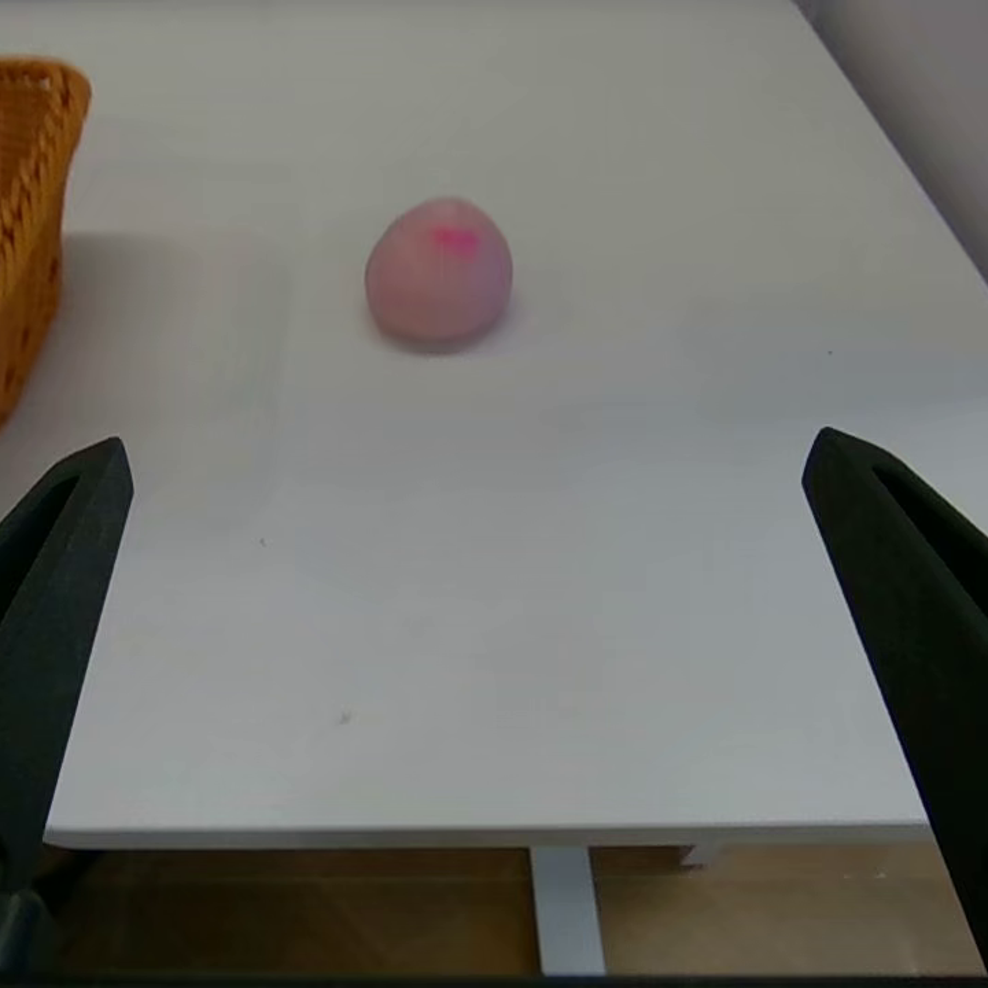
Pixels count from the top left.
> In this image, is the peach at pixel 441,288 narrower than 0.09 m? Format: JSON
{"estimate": true}
